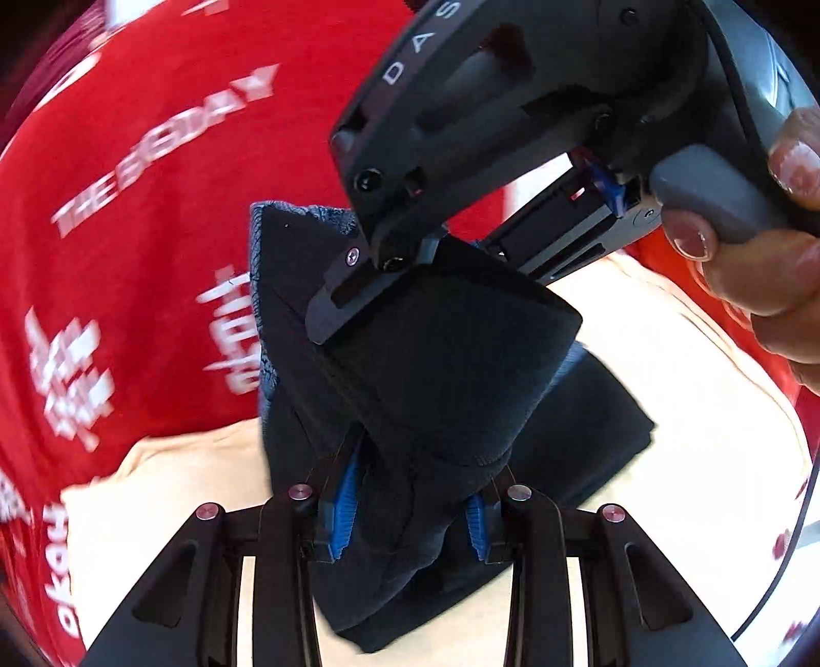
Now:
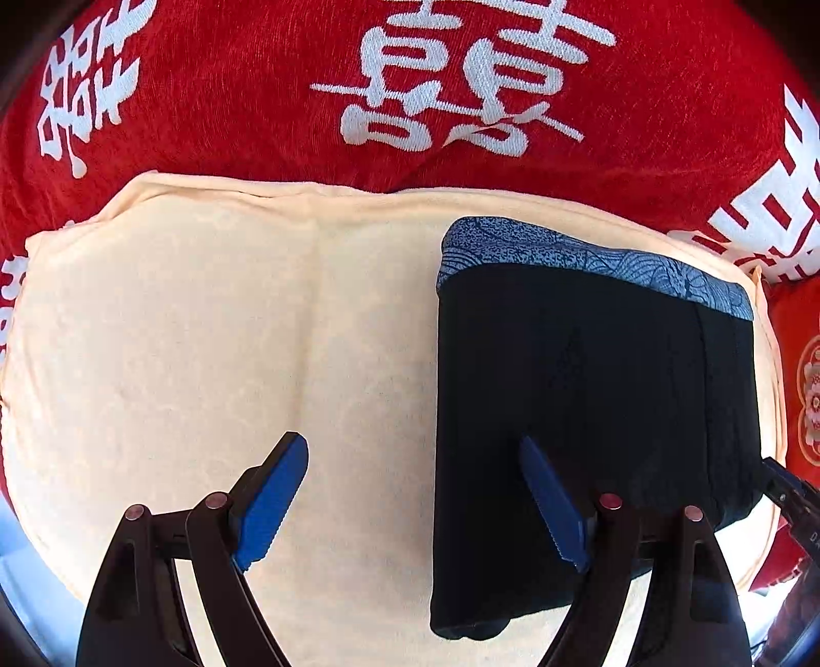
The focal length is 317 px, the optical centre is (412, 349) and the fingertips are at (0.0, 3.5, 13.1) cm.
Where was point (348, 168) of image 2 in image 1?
[250, 407]
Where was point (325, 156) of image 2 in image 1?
[235, 405]
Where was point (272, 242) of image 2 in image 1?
[233, 466]
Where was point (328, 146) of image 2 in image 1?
[233, 399]
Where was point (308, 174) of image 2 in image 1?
[233, 418]
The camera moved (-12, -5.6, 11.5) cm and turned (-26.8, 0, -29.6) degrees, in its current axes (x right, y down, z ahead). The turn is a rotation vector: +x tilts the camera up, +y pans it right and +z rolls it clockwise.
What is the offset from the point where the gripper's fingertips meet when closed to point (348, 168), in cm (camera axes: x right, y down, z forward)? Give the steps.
In image 1: (250, 407)
Lens distortion: too large to triangulate
Depth by eye: about 20.7 cm
Right of the camera: about -4.8 cm
Down from the camera: about -13.7 cm
From the fingertips = (right, down, depth) - fingertips = (-4.8, -13.7, 20.7) - (0.0, 3.5, 13.1) = (-4.8, -17.2, 7.6) cm
Is that point where the fingertips would close? no
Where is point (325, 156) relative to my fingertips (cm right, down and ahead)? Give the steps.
In image 1: (235, 405)
Lens distortion: too large to triangulate
Depth by eye: about 19.8 cm
Right of the camera: about -6.5 cm
Down from the camera: about -14.3 cm
From the fingertips = (right, down, depth) - fingertips = (-6.5, -14.3, 19.8) - (0.0, 3.5, 13.1) = (-6.5, -17.8, 6.7) cm
Is that point where the fingertips would close? no
